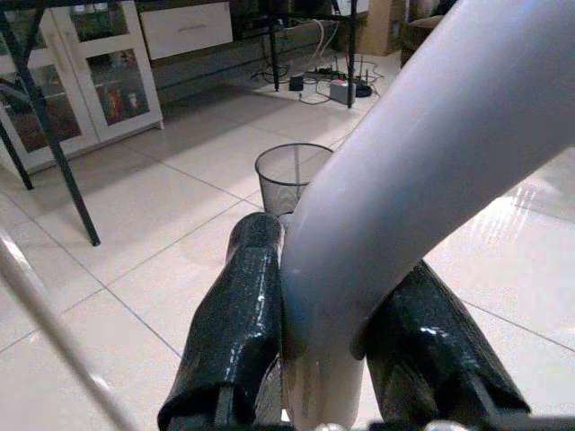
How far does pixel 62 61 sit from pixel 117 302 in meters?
1.027

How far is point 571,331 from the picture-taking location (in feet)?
2.605

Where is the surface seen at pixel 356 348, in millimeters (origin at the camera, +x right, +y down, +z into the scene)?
(14, 28, 73)

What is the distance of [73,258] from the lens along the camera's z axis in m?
1.042

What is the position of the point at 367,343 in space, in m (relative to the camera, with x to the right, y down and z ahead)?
(0.016, 0.027, 0.073)

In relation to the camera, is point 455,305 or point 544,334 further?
point 544,334

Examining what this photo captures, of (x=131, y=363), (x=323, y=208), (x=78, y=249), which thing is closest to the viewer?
(x=323, y=208)

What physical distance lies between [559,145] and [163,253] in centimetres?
105.3

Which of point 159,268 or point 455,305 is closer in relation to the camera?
point 455,305

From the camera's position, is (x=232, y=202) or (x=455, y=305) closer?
(x=455, y=305)

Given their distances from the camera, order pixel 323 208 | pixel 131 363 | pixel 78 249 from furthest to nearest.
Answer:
pixel 78 249 > pixel 131 363 > pixel 323 208

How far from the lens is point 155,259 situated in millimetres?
1024

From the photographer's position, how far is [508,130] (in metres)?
0.077

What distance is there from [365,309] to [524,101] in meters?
0.054

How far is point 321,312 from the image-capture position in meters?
0.064

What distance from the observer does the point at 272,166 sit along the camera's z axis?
1.038 metres

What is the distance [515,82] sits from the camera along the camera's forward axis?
73 millimetres

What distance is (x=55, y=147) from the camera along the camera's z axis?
3.036ft

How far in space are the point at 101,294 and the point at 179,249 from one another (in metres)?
0.230

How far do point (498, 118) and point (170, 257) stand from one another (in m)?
1.035

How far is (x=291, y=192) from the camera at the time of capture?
0.918 m

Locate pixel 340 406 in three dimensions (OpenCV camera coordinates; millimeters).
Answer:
(13, 49, 90)
